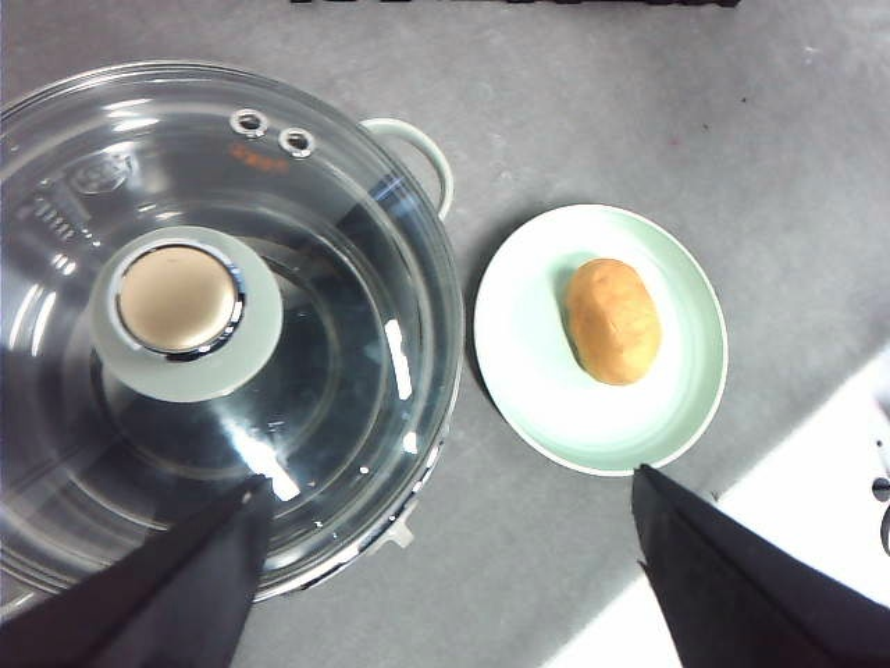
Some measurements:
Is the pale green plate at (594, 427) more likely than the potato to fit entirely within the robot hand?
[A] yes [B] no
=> [B]
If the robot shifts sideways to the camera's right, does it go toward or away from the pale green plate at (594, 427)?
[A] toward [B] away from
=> [A]
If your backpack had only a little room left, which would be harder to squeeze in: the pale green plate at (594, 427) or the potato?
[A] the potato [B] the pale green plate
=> [B]
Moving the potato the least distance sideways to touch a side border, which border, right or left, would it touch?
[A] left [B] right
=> [B]
